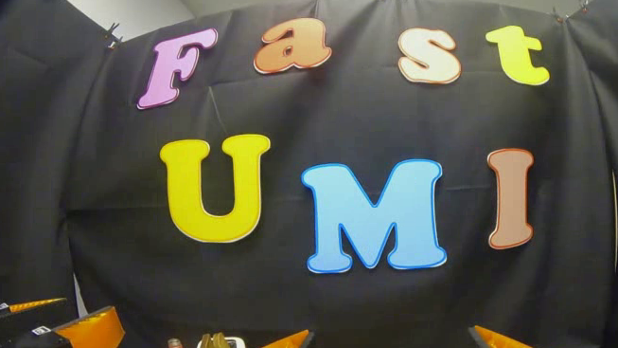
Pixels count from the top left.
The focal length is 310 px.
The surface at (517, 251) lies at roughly 25.9 in from the camera.
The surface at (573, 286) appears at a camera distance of 21.7 in.
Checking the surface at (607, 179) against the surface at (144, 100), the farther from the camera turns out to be the surface at (144, 100).
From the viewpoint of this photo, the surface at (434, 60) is 31.6 in away.
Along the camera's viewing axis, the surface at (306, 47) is 34.3 in out.
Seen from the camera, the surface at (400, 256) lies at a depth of 27.9 in.
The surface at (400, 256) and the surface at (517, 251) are 13.3 in apart.
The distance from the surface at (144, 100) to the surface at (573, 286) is 57.8 in.
